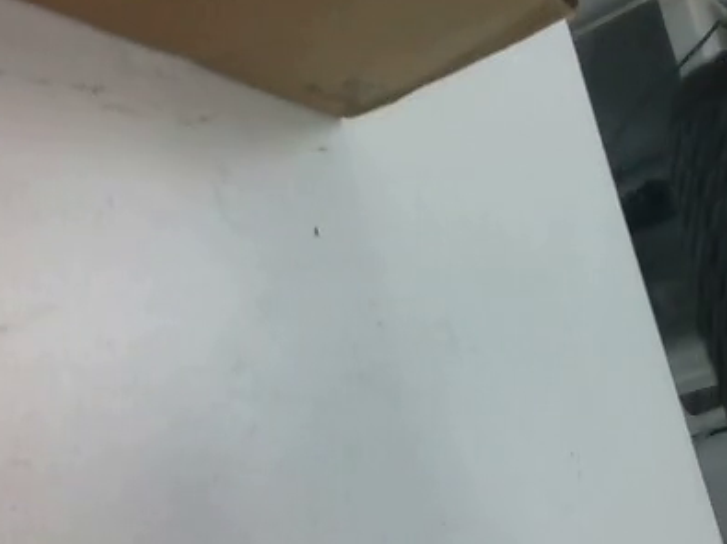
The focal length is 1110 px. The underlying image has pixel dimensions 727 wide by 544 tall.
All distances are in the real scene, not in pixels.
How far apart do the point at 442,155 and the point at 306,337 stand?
0.198 metres

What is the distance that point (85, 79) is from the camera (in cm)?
41.1

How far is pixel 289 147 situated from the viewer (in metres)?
0.503

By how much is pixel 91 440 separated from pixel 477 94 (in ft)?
1.334

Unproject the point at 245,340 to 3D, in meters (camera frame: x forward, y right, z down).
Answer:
(0.432, -0.045, 0.027)

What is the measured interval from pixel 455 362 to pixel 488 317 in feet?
0.186

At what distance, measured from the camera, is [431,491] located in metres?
0.503

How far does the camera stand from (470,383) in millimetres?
566

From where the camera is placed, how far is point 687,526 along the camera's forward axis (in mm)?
753

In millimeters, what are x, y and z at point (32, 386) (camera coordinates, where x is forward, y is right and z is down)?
(344, -100, 35)

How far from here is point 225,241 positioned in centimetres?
44.3

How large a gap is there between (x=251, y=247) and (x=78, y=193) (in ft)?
0.280

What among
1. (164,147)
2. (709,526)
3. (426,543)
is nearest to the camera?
(164,147)

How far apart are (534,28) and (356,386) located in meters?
0.171

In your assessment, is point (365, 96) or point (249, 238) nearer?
point (249, 238)

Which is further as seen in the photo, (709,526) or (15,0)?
(709,526)

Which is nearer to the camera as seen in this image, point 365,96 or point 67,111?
point 67,111

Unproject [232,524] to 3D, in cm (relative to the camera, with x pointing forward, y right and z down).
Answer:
(39.3, -4.6, 8.9)

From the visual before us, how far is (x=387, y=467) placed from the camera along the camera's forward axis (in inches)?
18.93

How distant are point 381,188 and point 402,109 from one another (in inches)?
2.58

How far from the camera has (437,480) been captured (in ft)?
1.675

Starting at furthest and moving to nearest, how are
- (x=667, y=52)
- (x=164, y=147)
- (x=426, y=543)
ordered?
(x=667, y=52), (x=426, y=543), (x=164, y=147)

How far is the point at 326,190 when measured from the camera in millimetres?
515
